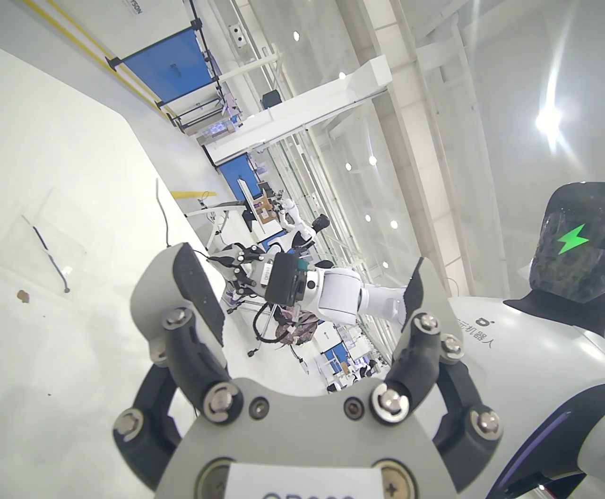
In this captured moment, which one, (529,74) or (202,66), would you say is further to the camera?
(202,66)

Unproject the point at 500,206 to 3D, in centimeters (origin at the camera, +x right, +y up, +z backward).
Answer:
(268.4, 59.9, -304.0)

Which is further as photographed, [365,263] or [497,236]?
[365,263]

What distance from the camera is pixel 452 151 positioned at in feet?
10.823

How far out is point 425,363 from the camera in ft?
0.228

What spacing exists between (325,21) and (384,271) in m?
5.710

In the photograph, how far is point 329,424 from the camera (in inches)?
2.27

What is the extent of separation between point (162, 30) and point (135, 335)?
11.400 ft

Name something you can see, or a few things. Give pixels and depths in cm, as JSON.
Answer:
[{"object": "high white ceiling", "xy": [428, 72], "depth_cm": 300.1}]

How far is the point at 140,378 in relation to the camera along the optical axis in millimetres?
283

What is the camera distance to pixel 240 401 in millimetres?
60

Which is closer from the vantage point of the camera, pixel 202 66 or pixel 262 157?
pixel 202 66

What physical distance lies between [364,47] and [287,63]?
2097 millimetres

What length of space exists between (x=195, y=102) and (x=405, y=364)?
17.243 ft

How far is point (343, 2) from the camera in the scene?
3.409 meters

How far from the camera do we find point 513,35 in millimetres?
1942

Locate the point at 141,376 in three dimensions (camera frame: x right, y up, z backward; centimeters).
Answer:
(-22.0, -16.8, -28.5)

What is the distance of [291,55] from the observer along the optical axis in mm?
4829
